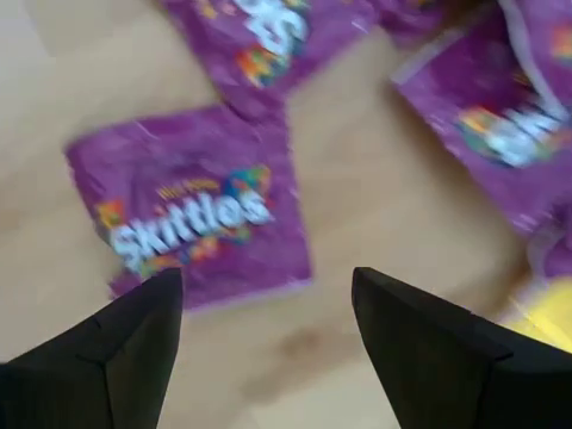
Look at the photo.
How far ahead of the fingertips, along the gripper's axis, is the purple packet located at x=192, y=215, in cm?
3.1 centimeters.
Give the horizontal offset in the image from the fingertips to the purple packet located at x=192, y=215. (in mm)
24 millimeters left.
